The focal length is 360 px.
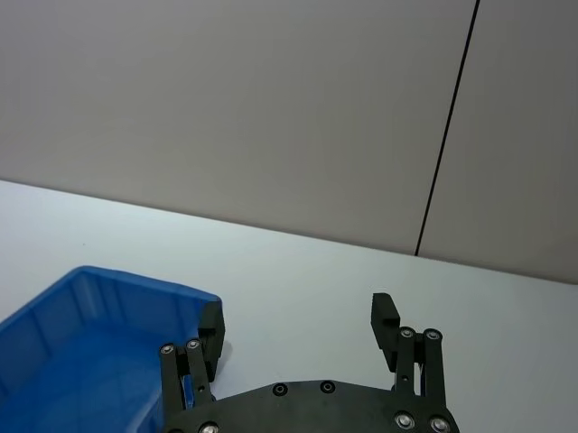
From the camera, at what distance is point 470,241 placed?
1.704 feet

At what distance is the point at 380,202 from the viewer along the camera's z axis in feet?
1.749

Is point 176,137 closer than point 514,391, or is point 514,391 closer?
point 514,391

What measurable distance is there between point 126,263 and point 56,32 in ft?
1.262

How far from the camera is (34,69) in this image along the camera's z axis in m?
0.597

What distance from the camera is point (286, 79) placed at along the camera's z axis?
0.494 metres

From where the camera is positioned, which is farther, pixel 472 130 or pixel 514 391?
pixel 472 130

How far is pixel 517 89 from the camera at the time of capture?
41.6 centimetres

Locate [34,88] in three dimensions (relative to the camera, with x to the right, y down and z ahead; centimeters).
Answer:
(-44.1, -22.4, 61.5)

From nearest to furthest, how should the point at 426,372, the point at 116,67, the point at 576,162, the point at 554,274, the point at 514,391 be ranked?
the point at 426,372
the point at 514,391
the point at 576,162
the point at 554,274
the point at 116,67

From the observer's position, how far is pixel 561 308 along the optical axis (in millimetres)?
458

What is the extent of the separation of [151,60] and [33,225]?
34.0 centimetres

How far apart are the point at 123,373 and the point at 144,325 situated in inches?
2.24

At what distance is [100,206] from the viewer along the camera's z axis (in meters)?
0.660

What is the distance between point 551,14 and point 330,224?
0.370 meters

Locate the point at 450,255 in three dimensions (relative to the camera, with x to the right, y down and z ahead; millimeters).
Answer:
(248, 59, 540)

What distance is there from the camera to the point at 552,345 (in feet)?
1.337

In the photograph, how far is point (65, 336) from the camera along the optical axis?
0.378 metres

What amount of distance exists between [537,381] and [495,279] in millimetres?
163

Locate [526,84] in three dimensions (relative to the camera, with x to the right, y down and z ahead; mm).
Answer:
(278, -155, 411)

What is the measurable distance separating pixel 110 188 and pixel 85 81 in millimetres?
194

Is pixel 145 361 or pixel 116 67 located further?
pixel 116 67

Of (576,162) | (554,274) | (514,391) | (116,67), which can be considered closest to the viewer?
(514,391)
